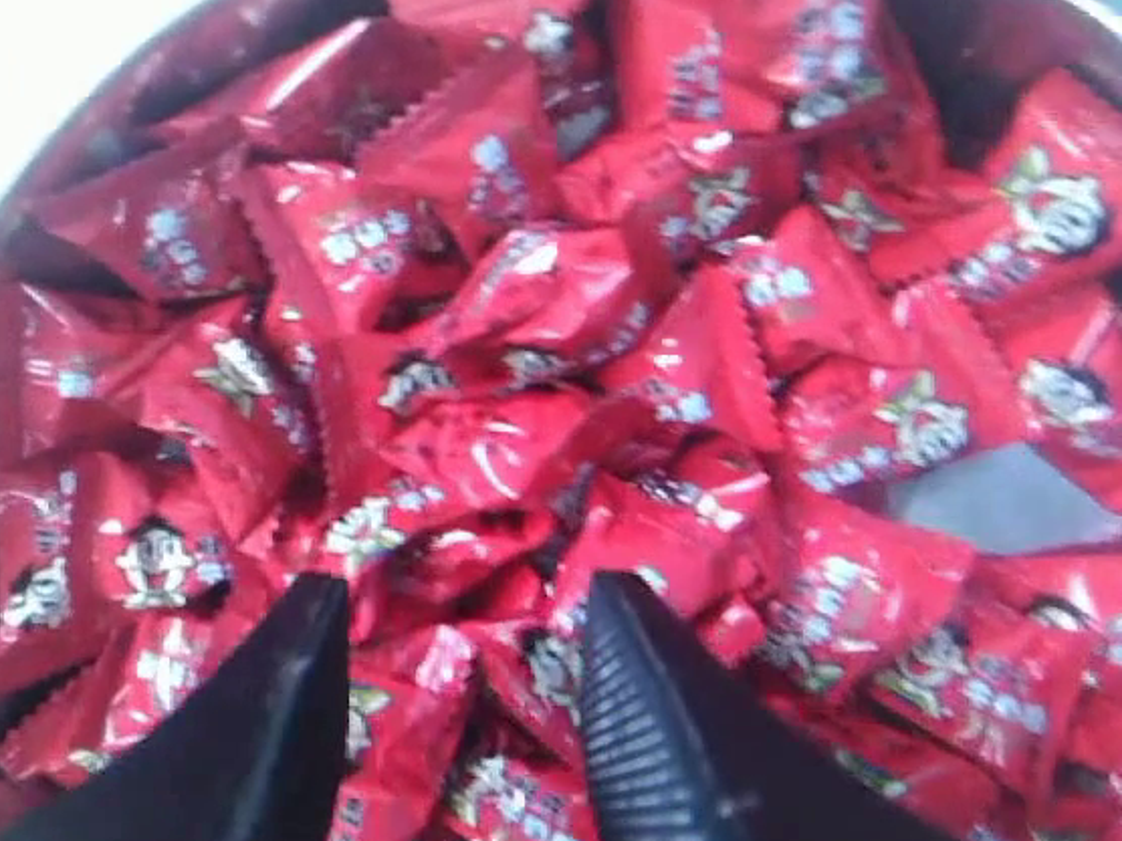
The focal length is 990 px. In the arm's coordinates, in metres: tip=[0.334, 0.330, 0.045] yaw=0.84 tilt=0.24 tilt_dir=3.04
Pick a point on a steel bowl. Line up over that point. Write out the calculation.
Steel bowl: pixel (993, 11)
Going straight down, the gripper lands at: (495, 552)
Gap right in the image ≈ 0.064 m
Gap up in the image ≈ 0.078 m
Image right, in the arm's axes = (cos(yaw), sin(yaw)) = (cos(0.84), sin(0.84)) = (0.667, 0.745)
Image up, in the arm's axes = (-sin(yaw), cos(yaw)) = (-0.745, 0.667)
Move = gap right · image right + gap up · image up = 0.064 · (0.667, 0.745) + 0.078 · (-0.745, 0.667) = (-0.015, 0.100) m
New position = tip + move = (0.334, 0.330) + (-0.015, 0.100) = (0.319, 0.430) m
Length of the move = √((-0.015)² + 0.100²) = 0.101 m
Lined up before moving (within 0.02 m)? 0.101 ≥ 0.02, so no
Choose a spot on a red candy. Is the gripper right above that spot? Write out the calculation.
Red candy: pixel (868, 585)
Going straight down, the gripper lands at: (495, 552)
Gap right in the image ≈ 0.058 m
Gap up in the image ≈ -0.006 m
Image right, in the arm's axes = (cos(yaw), sin(yaw)) = (cos(0.84), sin(0.84)) = (0.667, 0.745)
Image up, in the arm's axes = (-sin(yaw), cos(yaw)) = (-0.745, 0.667)
Move = gap right · image right + gap up · image up = 0.058 · (0.667, 0.745) + (-0.006) · (-0.745, 0.667) = (0.043, 0.039) m
New position = tip + move = (0.334, 0.330) + (0.043, 0.039) = (0.377, 0.369) m
Length of the move = √(0.043² + 0.039²) = 0.058 m
Lined up (within 0.02 m)? 0.058 ≥ 0.02, so no
